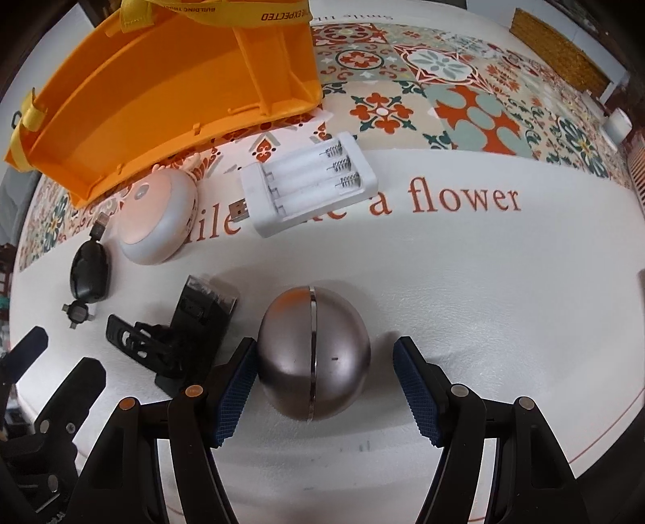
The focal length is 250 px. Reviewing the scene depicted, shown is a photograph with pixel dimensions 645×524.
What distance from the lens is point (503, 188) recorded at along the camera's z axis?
5.42 inches

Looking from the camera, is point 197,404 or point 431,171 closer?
point 197,404

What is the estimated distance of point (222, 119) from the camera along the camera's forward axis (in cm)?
15.2

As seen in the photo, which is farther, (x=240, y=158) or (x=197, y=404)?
(x=240, y=158)

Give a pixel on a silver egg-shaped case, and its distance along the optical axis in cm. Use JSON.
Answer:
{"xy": [315, 355], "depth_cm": 9.6}

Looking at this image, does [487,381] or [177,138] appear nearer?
[487,381]

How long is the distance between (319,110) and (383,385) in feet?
0.65

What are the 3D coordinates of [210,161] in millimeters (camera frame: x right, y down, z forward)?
(-90, -90, 163)

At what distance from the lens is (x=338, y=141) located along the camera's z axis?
141 millimetres

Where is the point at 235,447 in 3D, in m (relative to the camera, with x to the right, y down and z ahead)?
(-0.055, 0.102, 0.117)

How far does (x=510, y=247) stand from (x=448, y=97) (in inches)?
5.81

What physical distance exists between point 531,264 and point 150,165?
0.988 feet

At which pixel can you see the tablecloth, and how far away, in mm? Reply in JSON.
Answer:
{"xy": [464, 262], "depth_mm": 130}

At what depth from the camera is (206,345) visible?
11.7 cm

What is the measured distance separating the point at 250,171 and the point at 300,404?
132mm

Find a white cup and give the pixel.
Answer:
(617,125)

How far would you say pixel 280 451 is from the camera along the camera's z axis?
0.12 meters

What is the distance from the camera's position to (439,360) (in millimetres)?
120

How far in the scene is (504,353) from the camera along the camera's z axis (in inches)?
4.54

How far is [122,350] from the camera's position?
0.286 ft
